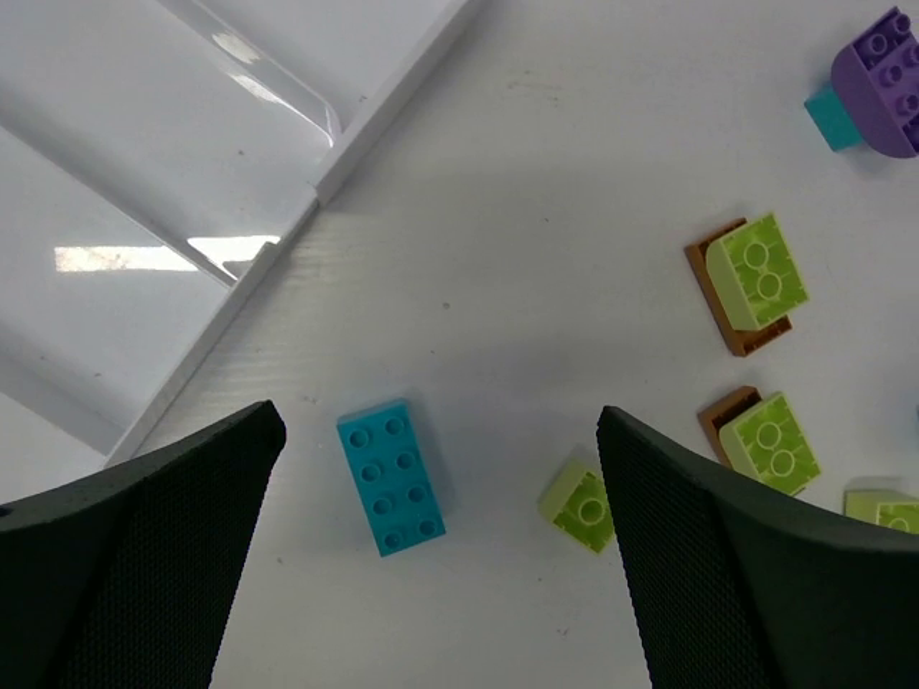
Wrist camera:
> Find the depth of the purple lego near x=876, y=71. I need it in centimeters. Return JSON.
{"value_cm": 25.8}
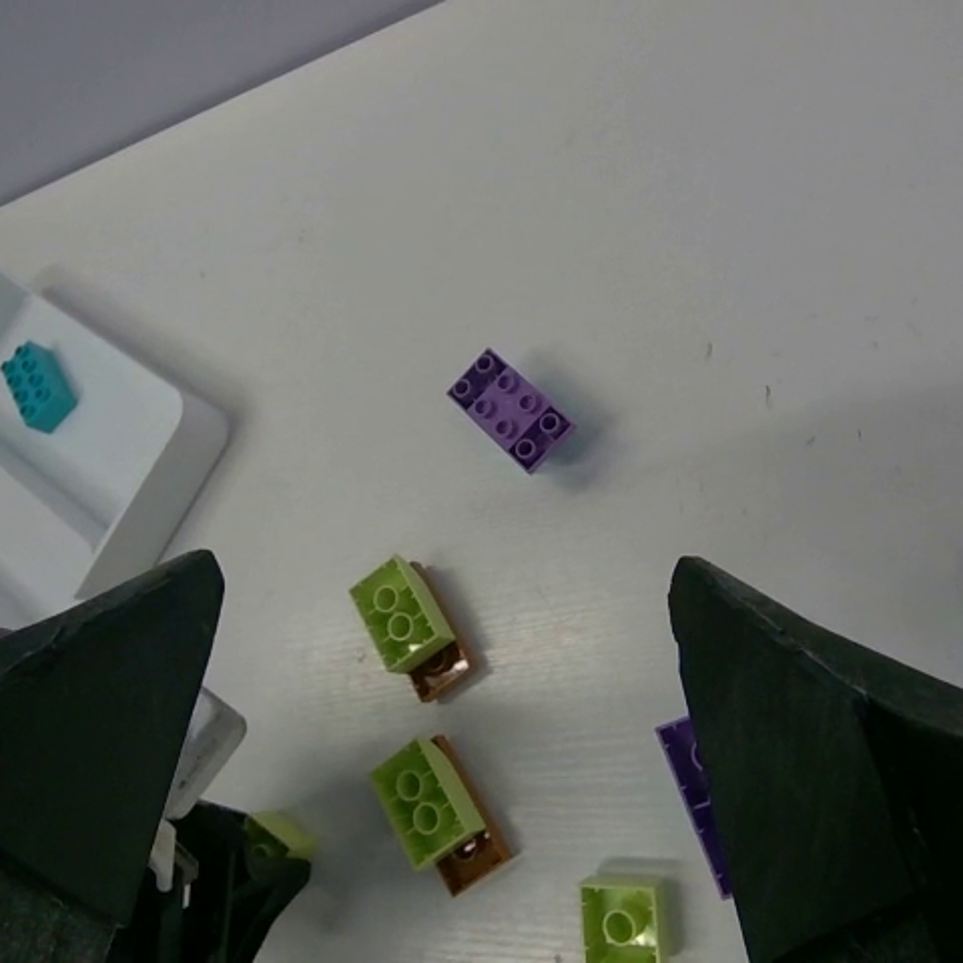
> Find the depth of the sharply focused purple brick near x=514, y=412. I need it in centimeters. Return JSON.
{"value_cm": 37.3}
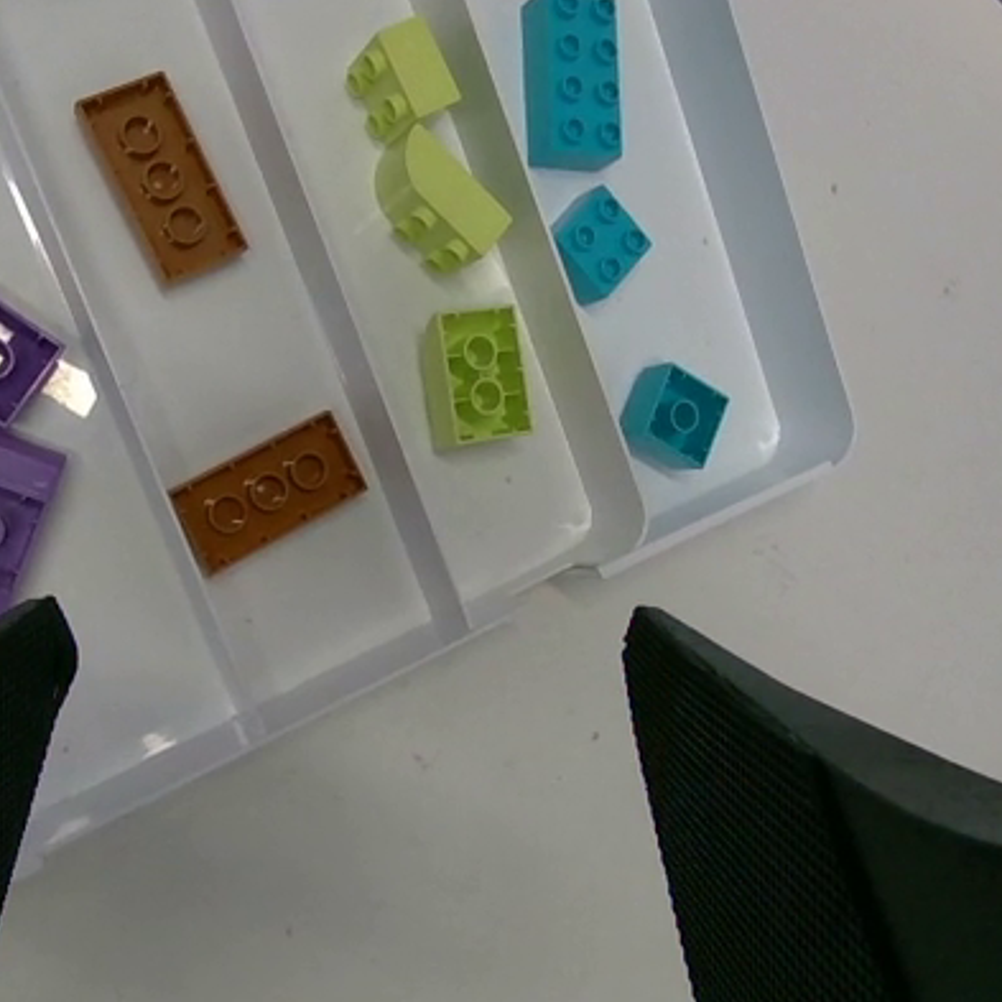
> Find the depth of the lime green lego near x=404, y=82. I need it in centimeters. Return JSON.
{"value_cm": 33.8}
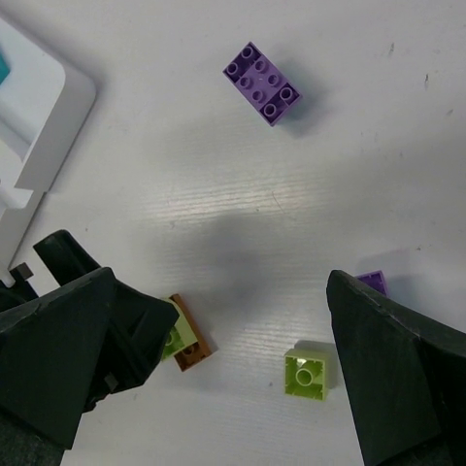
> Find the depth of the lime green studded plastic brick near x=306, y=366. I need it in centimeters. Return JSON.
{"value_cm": 28.8}
